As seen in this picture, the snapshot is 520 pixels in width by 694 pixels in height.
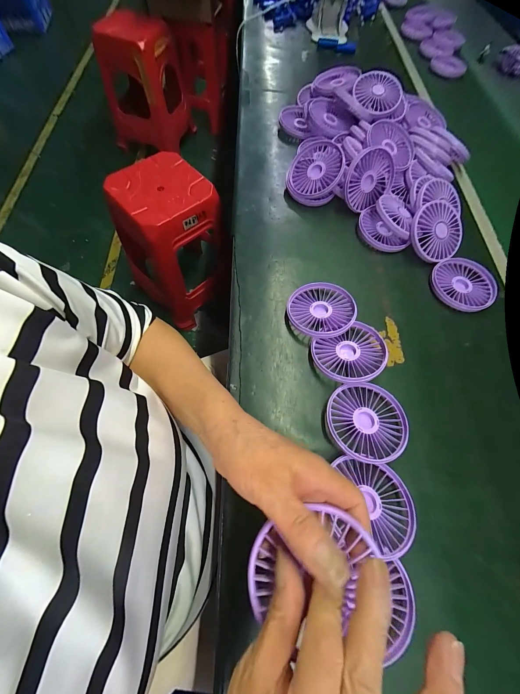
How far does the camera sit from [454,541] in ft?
0.851

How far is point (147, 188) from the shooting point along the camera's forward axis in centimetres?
76.3

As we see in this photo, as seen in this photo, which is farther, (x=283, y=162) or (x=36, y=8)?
(x=36, y=8)

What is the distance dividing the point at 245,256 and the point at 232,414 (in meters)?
0.273

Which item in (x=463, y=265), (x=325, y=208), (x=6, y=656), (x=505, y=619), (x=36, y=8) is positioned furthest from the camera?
(x=36, y=8)

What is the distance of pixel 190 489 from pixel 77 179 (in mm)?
1850

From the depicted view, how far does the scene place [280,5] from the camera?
74.5cm

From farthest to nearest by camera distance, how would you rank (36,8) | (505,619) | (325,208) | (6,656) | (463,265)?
(36,8), (325,208), (463,265), (505,619), (6,656)

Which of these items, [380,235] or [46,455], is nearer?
[46,455]

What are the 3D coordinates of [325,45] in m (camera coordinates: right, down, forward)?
(0.167, -0.770, 0.664)

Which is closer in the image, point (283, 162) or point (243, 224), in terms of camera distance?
point (243, 224)

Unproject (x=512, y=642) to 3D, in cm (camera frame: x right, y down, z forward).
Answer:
(22.0, 25.7, 22.7)

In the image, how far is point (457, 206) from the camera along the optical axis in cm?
41.6

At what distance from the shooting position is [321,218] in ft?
1.429

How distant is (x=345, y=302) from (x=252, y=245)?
0.171 metres

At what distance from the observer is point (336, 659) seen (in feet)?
0.413

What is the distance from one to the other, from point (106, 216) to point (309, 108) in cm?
146.9

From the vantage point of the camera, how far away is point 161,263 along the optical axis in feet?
2.993

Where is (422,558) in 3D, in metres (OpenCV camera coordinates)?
(0.157, 0.205, 0.252)

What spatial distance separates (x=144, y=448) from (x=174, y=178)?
2.764ft

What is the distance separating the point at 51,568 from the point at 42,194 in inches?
74.67

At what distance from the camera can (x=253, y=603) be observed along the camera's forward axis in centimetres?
16.9

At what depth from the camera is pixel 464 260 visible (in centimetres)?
39.5
